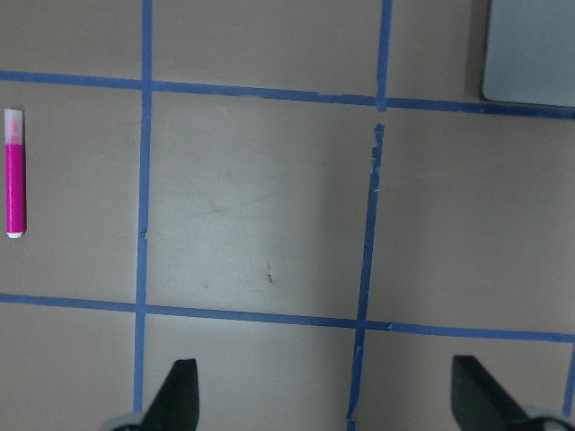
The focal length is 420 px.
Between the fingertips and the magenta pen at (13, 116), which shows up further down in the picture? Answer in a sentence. In the picture, the fingertips appear further down.
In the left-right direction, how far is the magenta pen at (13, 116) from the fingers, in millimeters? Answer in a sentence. The side-to-side move that centers the gripper on the magenta pen at (13, 116) is 297 millimeters to the left.
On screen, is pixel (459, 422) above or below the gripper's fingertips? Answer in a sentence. In the frame, pixel (459, 422) is below the gripper's fingertips.
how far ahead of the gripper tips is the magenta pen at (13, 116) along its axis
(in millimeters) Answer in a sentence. The axial distance from the jaws to the magenta pen at (13, 116) is 277 millimeters.
